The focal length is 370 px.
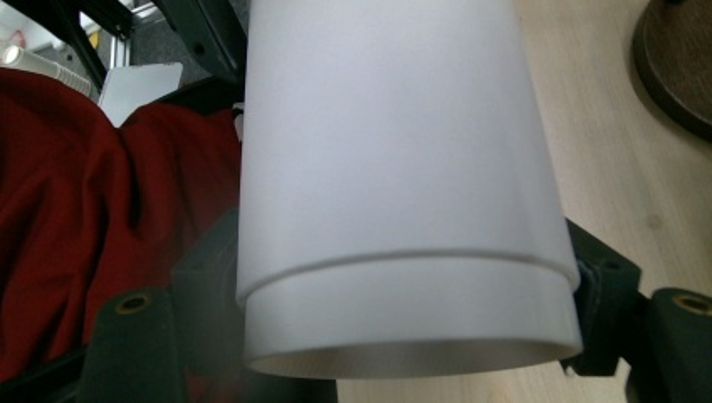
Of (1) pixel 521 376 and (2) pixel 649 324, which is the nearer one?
(2) pixel 649 324

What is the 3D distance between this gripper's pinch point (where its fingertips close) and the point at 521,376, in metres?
0.104

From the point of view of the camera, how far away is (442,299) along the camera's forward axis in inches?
1.99

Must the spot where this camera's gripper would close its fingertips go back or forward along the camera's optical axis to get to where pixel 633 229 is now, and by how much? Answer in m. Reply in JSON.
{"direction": "forward", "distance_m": 0.046}

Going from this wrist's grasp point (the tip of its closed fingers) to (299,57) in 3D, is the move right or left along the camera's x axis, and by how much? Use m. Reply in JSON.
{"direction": "left", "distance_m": 0.019}

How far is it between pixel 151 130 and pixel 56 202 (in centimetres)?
8.4

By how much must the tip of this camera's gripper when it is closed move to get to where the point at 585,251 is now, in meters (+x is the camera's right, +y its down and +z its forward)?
(0.038, 0.004, -0.039)

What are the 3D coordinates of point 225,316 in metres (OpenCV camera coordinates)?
(-0.024, 0.022, 0.069)

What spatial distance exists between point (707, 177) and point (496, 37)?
0.152 m

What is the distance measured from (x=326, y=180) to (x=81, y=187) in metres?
0.273

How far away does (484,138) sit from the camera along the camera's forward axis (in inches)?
2.37

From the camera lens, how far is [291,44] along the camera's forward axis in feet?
0.226

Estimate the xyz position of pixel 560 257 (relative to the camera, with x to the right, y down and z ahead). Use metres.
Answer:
(0.034, 0.010, 0.061)

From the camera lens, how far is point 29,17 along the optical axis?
1077mm

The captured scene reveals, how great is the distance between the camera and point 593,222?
16.4cm

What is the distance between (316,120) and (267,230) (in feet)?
0.066

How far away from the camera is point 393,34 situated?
6.4cm

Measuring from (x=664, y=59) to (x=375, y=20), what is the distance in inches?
6.66

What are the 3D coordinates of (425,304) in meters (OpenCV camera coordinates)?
(0.010, 0.014, 0.050)

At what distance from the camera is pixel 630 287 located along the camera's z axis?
2.65 inches

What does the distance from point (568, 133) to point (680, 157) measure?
0.046 metres

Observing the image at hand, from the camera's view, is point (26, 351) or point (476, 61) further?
point (26, 351)

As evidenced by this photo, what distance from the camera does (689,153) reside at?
160 mm

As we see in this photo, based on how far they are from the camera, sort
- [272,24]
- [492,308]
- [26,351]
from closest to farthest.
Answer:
[492,308]
[272,24]
[26,351]

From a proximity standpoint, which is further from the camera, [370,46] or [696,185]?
[696,185]

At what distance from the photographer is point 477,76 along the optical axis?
65 millimetres

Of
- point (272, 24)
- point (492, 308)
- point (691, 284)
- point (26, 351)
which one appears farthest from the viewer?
point (26, 351)
